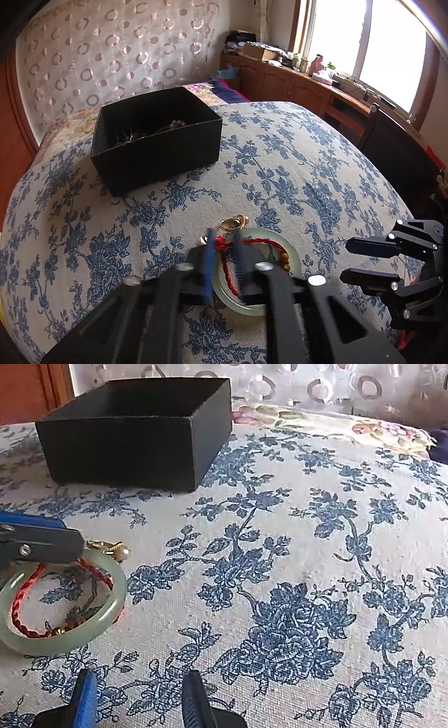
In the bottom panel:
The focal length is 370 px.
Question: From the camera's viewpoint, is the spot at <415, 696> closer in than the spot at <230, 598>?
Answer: yes

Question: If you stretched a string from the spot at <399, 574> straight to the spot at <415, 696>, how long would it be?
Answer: 79 mm

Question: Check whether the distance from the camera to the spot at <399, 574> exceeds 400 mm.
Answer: no

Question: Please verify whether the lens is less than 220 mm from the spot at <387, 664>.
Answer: yes

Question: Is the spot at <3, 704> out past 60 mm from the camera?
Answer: yes

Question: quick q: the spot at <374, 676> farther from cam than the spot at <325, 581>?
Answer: no

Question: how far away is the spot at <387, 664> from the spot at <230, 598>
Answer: 83 mm

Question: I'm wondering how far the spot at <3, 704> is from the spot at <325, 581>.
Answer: 168 mm

